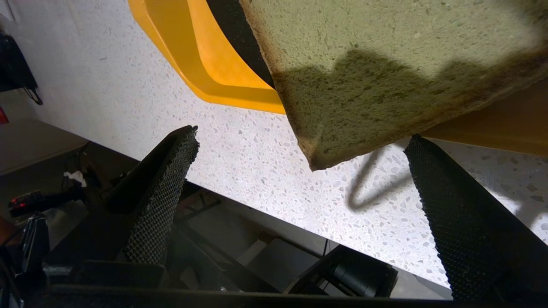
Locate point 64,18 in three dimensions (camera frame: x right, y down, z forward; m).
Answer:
(-0.284, -0.182, 0.367)

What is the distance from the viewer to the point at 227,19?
15.8cm

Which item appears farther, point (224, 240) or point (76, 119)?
point (224, 240)

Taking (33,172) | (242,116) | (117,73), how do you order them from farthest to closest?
(33,172), (117,73), (242,116)

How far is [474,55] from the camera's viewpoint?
87 millimetres

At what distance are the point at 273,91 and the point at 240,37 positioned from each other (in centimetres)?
4.2

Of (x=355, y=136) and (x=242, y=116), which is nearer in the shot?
(x=355, y=136)

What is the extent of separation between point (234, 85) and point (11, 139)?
1.775 metres

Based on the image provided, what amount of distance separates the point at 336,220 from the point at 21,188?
1797 millimetres

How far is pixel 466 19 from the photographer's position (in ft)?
0.281

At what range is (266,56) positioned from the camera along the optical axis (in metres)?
0.140

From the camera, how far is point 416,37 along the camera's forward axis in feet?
0.317

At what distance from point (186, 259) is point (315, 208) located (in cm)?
39.9

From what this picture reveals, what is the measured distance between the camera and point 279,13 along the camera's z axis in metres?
0.126

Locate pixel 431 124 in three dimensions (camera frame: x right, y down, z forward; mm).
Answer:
(56, -11, 100)

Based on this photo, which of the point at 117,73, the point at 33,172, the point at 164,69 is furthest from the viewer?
the point at 33,172

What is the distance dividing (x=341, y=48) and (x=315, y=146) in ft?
0.148

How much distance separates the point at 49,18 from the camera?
403 millimetres

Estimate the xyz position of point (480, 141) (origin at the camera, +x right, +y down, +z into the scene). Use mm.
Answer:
(83, -5, 113)

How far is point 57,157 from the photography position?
161.4 centimetres

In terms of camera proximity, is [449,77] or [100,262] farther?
[449,77]

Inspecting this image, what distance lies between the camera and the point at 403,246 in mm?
180

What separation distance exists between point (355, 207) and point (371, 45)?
11.6cm
